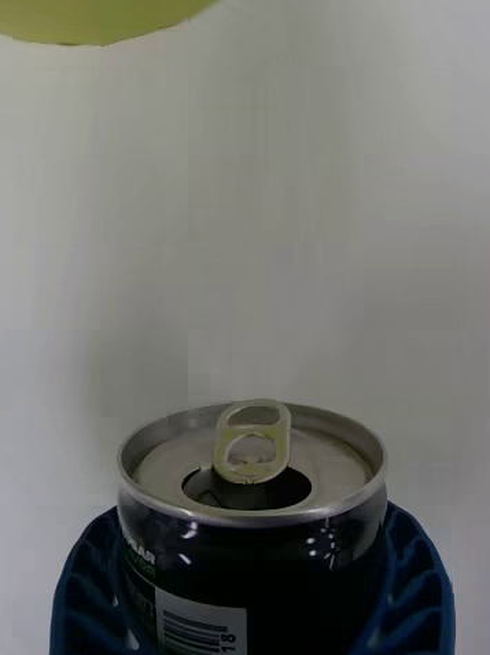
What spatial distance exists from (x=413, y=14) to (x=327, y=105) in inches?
1.38

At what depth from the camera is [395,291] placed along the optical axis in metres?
0.158

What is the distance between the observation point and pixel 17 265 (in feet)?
0.567

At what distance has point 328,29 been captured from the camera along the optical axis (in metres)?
0.157

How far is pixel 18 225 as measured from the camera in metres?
0.172

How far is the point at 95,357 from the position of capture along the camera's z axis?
171 millimetres

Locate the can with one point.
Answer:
(253, 536)

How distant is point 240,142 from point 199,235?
30 mm

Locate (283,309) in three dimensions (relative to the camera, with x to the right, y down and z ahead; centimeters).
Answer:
(1.2, -0.5, 16.3)

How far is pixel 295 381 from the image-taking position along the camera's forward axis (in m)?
0.163

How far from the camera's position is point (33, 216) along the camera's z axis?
171 millimetres

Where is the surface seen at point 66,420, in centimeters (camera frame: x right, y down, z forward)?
(-5.7, 3.0, 17.3)

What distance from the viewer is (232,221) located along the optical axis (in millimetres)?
163

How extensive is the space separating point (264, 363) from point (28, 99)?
0.365 ft

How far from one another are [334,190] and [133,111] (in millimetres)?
66
